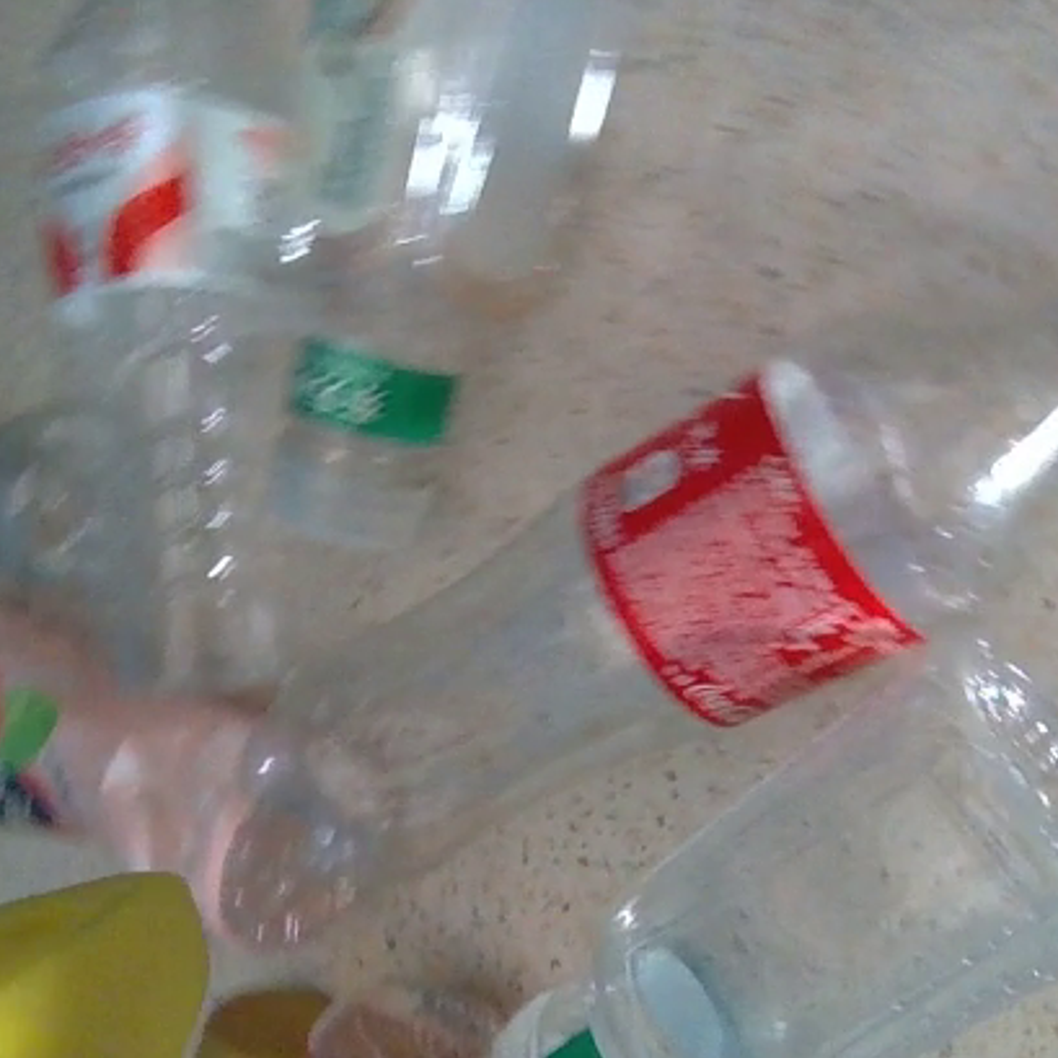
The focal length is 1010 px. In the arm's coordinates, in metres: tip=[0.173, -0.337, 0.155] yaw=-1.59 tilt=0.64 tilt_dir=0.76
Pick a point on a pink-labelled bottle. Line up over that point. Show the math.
Pink-labelled bottle: pixel (823, 516)
Spot straight below the gripper: (943, 747)
Error right in the image ≈ -0.019 m
Error up in the image ≈ 0.041 m
Image right, in the arm's axes = (cos(yaw), sin(yaw)) = (cos(-1.59), sin(-1.59)) = (-0.019, -1.000)
Image up, in the arm's axes = (-sin(yaw), cos(yaw)) = (1.000, -0.019)
Move = error right · image right + error up · image up = -0.019 · (-0.019, -1.000) + 0.041 · (1.000, -0.019) = (0.041, 0.018) m
Goal = tip + move = (0.173, -0.337) + (0.041, 0.018) = (0.214, -0.319) m
Length of the move = √(0.041² + 0.018²) = 0.045 m
Lined up before the move (within 0.02 m)? 0.045 ≥ 0.02, so no
